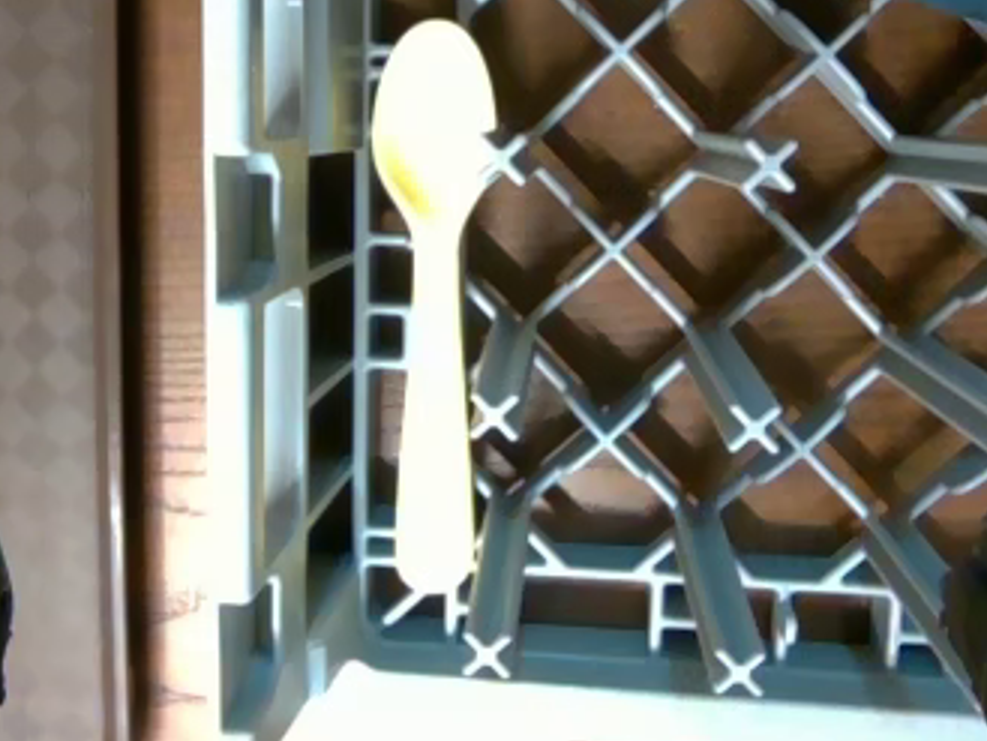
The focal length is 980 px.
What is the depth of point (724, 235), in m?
0.281
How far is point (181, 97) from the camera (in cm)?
29.5
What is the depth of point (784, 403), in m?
0.282
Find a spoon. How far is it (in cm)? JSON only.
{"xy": [433, 118], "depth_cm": 25.6}
